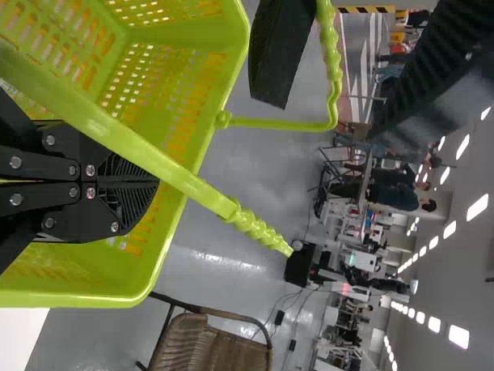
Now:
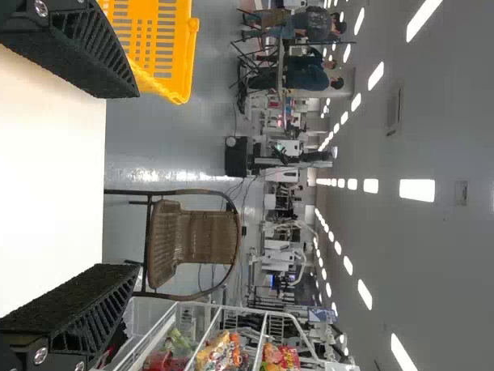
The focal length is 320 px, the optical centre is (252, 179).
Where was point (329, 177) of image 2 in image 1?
[406, 305]
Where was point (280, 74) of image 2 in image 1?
[364, 187]
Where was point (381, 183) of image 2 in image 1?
[473, 339]
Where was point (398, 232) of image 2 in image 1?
out of view
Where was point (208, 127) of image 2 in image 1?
[275, 227]
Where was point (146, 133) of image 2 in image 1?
[204, 225]
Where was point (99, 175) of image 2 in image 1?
[32, 333]
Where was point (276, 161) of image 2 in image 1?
[343, 279]
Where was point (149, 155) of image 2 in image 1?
[201, 249]
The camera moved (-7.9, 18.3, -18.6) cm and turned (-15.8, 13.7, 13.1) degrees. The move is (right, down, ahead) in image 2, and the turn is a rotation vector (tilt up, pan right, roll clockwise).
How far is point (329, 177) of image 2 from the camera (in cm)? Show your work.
In image 1: (406, 305)
Lens distortion: small
Without the rotation = (406, 305) rotated by (15.8, -13.7, -13.1) degrees = (326, 181)
Parallax in y = 181 - 177 = 4 px, too small to triangulate
Estimated depth ~ 943.5 cm
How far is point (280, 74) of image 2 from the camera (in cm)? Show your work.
In image 1: (364, 187)
Lens distortion: small
Without the rotation = (364, 187) rotated by (15.8, -13.7, -13.1) degrees = (275, 82)
Parallax in y = 82 - 74 = 8 px, too small to triangulate
Estimated depth ~ 474.8 cm
